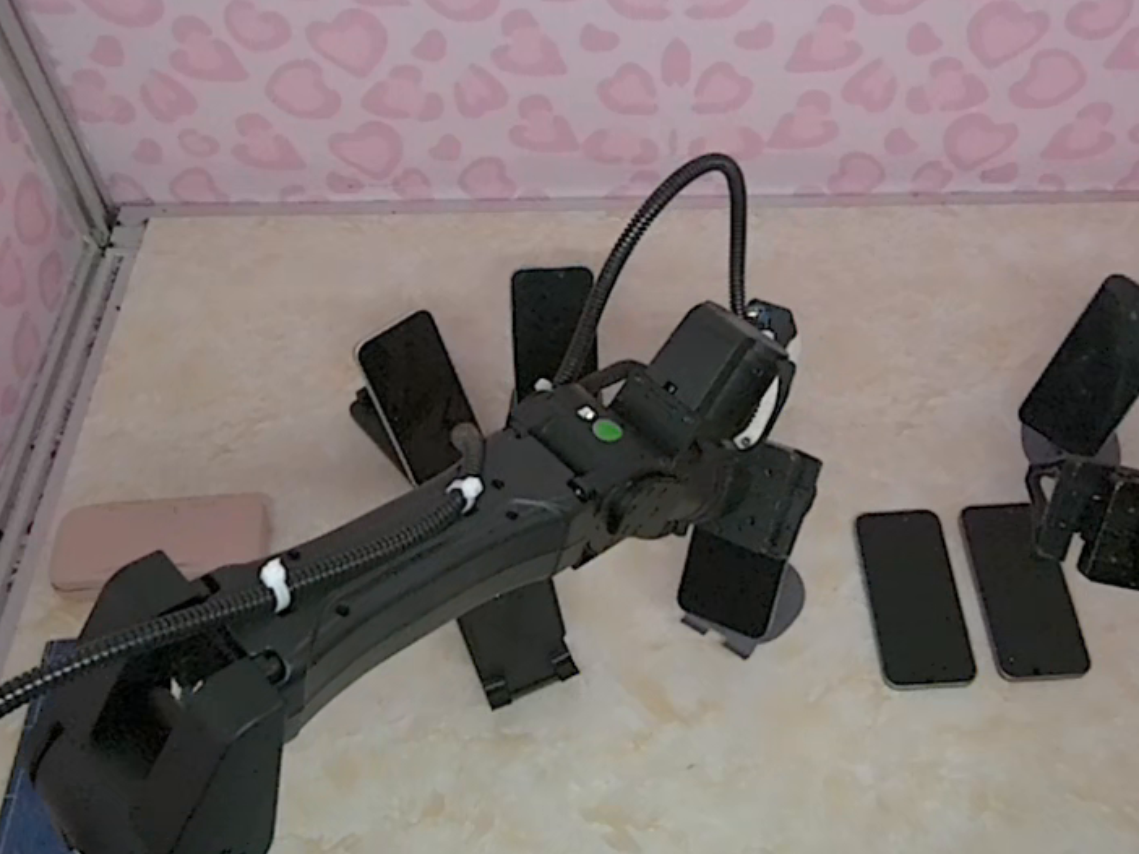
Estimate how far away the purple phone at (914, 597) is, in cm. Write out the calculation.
Actual size ≈ 14.0 cm
Endpoints: (895, 510), (934, 684)
Size in the image = √((934 - 895)² + (684 - 510)²) = 178 px
Focal length ≈ 1210 px
Depth = focal length × actual size / size in the image = 1210 × 14.0 / 178 = 95.2 cm
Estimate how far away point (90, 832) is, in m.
0.467
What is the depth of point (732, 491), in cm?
72.4
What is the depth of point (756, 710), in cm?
90.2
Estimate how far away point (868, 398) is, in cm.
108.5
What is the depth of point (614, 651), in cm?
92.8
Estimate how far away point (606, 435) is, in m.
0.608
